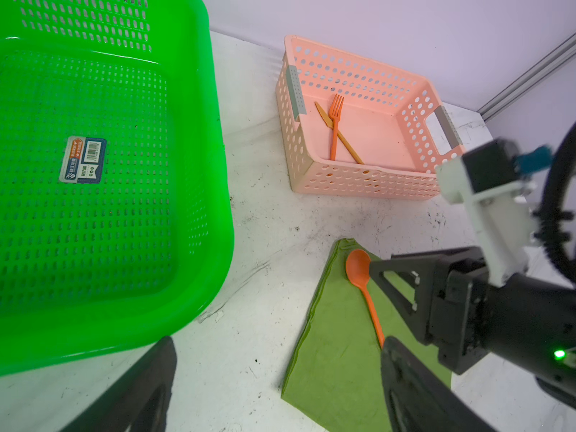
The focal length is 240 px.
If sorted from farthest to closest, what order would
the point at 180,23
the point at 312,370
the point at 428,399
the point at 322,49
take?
the point at 322,49 → the point at 180,23 → the point at 312,370 → the point at 428,399

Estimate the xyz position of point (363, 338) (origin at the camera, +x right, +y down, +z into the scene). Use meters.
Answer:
(0.089, 0.136, 0.294)

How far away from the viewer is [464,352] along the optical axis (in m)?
0.168

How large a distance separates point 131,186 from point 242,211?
0.124 m

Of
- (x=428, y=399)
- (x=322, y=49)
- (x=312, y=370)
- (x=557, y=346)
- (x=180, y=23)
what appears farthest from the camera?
(x=322, y=49)

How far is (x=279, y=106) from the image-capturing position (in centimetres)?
38.9

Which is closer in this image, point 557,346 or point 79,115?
point 557,346

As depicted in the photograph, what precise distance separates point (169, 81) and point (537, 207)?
16.13 inches

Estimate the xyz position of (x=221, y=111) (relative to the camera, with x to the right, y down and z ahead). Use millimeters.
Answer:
(-98, -145, 353)

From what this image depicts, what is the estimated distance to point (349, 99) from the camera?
46.0 centimetres

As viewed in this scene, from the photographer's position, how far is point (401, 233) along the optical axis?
15.40 inches

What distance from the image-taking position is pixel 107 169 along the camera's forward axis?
259 mm

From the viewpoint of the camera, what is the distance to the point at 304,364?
25.4 centimetres

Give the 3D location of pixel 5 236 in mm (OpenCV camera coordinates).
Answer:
(-250, 17, 206)

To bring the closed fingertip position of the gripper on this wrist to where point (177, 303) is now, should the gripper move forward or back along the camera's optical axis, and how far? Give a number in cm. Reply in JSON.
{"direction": "forward", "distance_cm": 5.9}

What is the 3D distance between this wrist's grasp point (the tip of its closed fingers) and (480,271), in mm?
153

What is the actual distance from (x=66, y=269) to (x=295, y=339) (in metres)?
0.231

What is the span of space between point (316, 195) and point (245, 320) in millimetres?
187

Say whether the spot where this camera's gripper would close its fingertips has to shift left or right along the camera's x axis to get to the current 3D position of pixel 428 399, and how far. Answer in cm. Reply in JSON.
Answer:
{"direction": "right", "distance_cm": 4.2}

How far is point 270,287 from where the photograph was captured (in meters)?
0.279

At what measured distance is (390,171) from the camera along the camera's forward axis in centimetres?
31.0

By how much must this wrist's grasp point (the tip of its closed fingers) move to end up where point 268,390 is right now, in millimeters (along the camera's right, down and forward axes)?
(-16, 110, 144)

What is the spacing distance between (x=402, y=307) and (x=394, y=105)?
0.408 metres

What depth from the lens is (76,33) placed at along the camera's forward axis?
286mm

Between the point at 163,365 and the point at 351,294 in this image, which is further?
the point at 351,294

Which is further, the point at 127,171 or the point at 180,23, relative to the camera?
the point at 180,23

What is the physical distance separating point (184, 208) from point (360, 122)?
0.356 m
